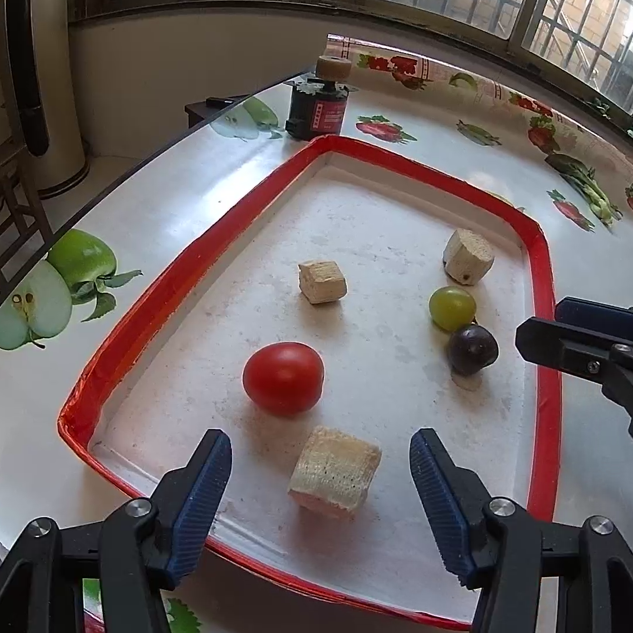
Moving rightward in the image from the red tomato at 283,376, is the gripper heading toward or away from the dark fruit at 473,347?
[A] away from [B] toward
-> [B] toward
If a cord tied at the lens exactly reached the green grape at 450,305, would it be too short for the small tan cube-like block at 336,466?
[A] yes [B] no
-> [B] no
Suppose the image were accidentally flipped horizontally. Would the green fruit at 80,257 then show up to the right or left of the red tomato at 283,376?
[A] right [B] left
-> [A] right
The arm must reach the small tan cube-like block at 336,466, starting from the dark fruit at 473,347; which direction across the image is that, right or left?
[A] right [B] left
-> [B] left
